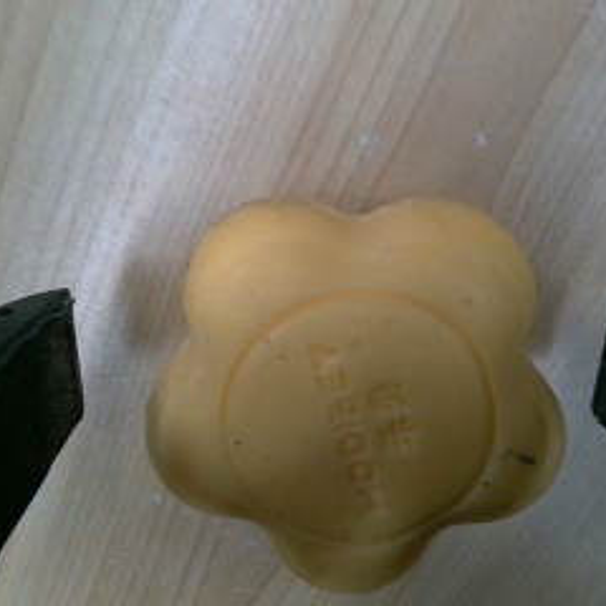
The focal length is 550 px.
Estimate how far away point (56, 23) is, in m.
0.10
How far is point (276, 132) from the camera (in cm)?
9.9
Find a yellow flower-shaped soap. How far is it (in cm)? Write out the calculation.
Pixel: (357, 420)
Edge pixels: (152, 399), (551, 392)
Size in the image = √((551 - 152)² + (399 - 392)²) = 399 px
Physical size ≈ 5.8 cm
Depth = focal length · physical size / size in the image = 550 · 5.8 / 399 = 8.0 cm
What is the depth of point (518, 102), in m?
0.10
